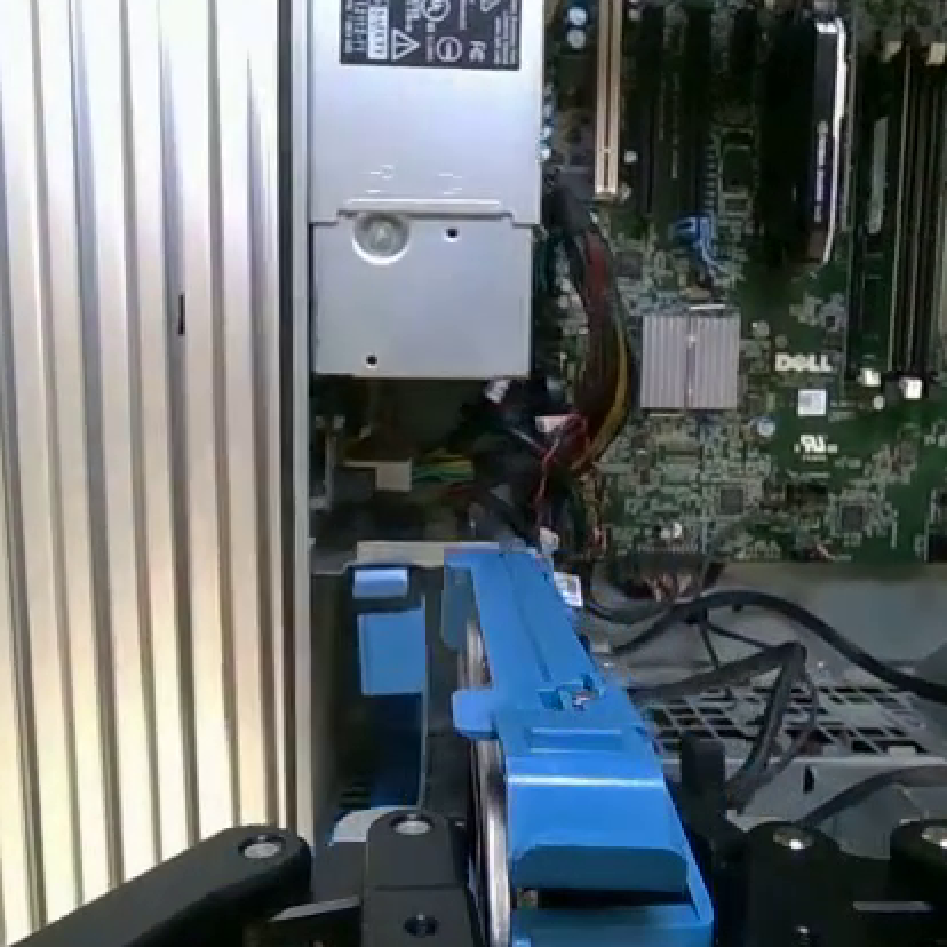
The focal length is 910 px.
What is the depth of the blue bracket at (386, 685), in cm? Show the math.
Physical size ≈ 2.0 cm
Endpoints: (362, 687), (426, 682)
Size in pixels = √((426 − 362)² + (687 − 682)²) = 64 px
Distance from the camera = focal length × physical size ÷ size in pixels = 910 × 2.0 ÷ 64 = 28.4 cm
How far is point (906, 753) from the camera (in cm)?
36.3
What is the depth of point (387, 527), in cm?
30.7
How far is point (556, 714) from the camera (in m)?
0.121
